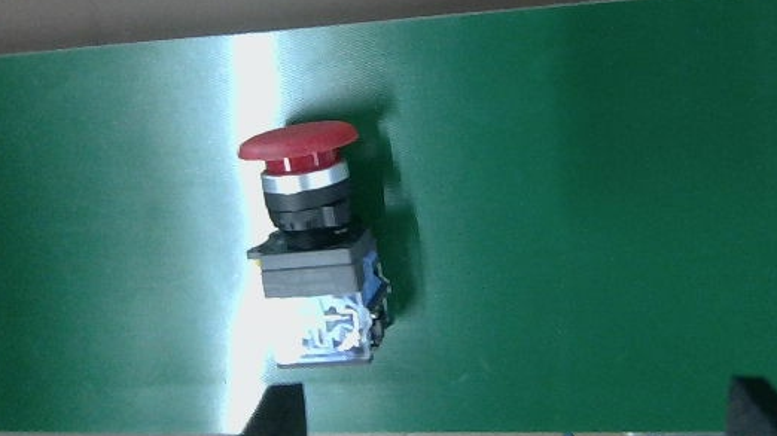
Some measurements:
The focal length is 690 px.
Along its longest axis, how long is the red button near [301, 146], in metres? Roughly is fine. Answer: 0.04 metres.
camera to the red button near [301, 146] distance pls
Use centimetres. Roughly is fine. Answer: 22 centimetres.
